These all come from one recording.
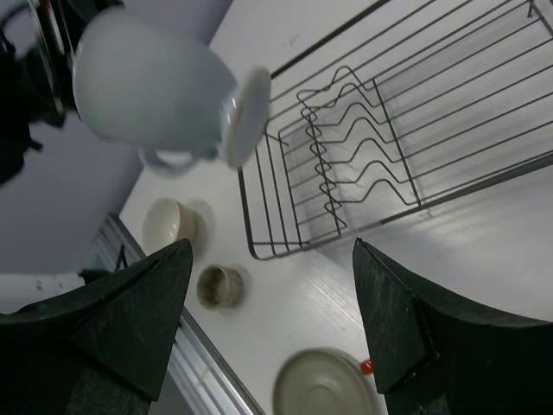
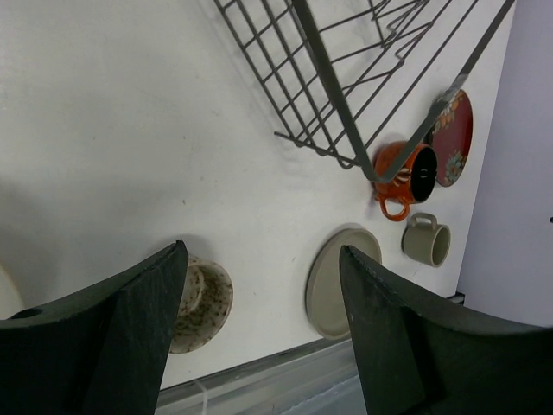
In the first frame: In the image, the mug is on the left.
